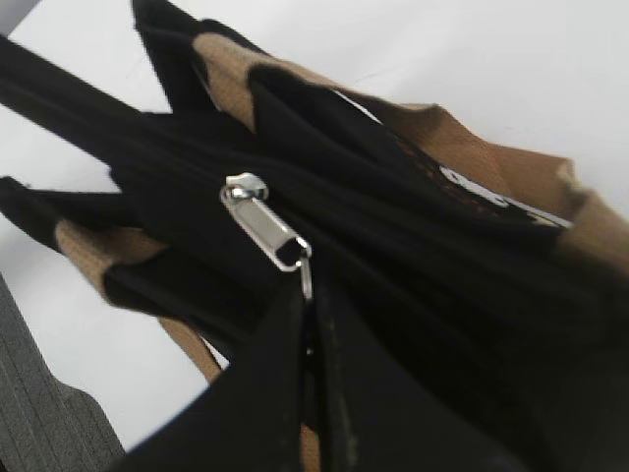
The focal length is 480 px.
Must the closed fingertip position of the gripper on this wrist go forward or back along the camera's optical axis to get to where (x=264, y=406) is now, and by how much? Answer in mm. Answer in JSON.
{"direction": "back", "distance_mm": 52}

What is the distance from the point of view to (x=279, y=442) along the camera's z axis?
2.34 inches

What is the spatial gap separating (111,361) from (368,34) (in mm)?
307

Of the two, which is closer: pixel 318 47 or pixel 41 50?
pixel 318 47

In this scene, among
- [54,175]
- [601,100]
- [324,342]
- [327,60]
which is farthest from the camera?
[54,175]

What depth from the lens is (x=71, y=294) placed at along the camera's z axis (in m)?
0.399

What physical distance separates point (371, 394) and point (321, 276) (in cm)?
4.8

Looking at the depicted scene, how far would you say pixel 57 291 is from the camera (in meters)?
0.406

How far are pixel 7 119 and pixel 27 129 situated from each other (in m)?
0.038

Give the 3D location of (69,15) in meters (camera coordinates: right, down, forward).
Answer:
(-0.261, -0.214, 0.513)

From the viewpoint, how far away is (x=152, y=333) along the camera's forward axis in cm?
35.5

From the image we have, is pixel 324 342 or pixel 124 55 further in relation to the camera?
pixel 124 55

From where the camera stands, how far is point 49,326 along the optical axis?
0.398 meters

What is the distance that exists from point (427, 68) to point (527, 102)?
0.069 meters

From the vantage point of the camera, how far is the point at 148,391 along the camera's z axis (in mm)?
343

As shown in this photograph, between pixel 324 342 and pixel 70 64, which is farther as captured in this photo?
pixel 70 64

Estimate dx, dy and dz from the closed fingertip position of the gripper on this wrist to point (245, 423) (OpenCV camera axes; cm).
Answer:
(-0.8, 0.2, -5.7)

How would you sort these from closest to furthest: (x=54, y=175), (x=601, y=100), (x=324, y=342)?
(x=324, y=342)
(x=601, y=100)
(x=54, y=175)

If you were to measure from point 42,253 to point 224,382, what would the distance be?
0.413m

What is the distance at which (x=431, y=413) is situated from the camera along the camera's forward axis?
67 mm

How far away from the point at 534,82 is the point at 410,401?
0.274 metres

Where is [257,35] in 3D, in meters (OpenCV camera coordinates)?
(-0.049, -0.148, 0.394)

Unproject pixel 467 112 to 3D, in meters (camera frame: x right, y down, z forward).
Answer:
(0.094, -0.066, 0.303)

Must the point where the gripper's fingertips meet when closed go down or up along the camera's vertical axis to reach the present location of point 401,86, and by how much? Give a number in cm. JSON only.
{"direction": "up", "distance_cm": 11.5}

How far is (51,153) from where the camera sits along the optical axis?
0.459 m

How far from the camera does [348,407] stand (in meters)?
0.068

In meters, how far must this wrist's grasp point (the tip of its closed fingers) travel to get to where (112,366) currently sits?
0.296
